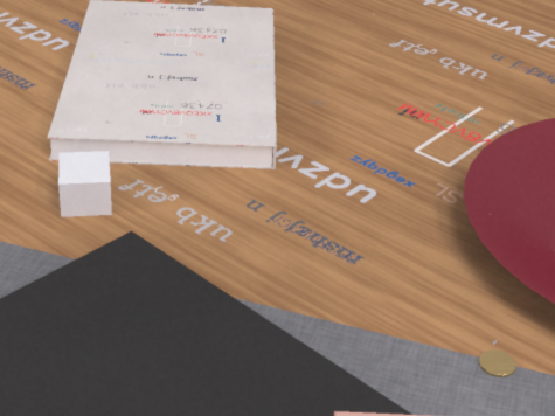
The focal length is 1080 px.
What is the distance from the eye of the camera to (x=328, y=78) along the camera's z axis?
0.872 metres

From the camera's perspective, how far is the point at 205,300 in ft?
1.952

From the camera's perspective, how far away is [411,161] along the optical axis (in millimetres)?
774

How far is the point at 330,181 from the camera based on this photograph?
74.7cm

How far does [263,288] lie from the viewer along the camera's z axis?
0.646 m

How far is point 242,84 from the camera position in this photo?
81.6cm

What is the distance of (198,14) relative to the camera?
0.915 metres

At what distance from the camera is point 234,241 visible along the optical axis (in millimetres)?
683

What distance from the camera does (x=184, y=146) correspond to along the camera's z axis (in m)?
0.747

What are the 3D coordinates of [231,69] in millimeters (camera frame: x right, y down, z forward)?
(-35, -107, 836)
